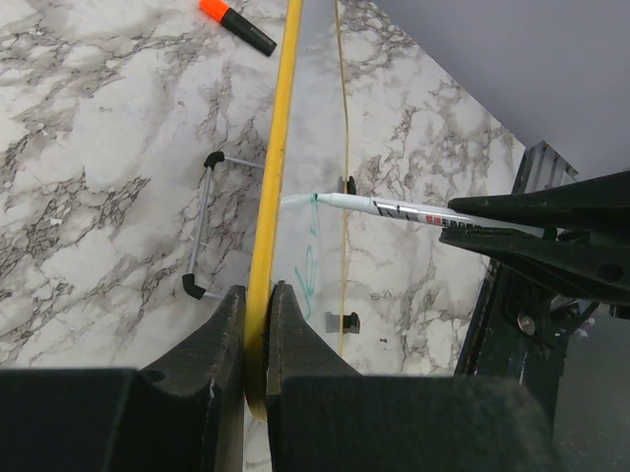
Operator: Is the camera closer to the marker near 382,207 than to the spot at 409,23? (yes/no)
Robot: yes
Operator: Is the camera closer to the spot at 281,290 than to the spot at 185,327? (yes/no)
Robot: yes
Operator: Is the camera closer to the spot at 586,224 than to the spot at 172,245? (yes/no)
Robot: yes
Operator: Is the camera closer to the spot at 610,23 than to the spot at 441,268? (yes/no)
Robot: no
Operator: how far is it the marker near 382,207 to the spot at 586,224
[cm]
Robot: roughly 9.7cm
